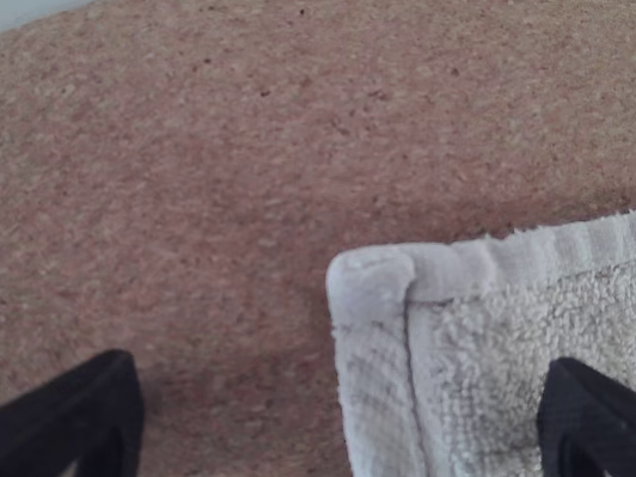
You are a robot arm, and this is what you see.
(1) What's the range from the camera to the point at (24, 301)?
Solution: 106mm.
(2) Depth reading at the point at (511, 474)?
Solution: 109mm.
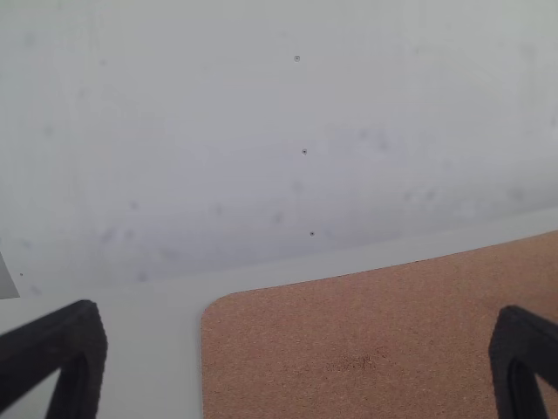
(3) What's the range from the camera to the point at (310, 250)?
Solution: 835mm.
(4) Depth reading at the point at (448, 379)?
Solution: 341mm.
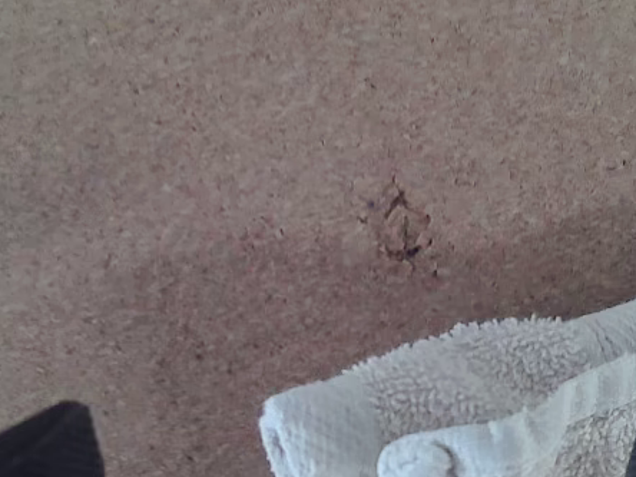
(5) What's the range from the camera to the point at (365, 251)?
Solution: 165mm.
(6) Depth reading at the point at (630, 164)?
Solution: 168mm.
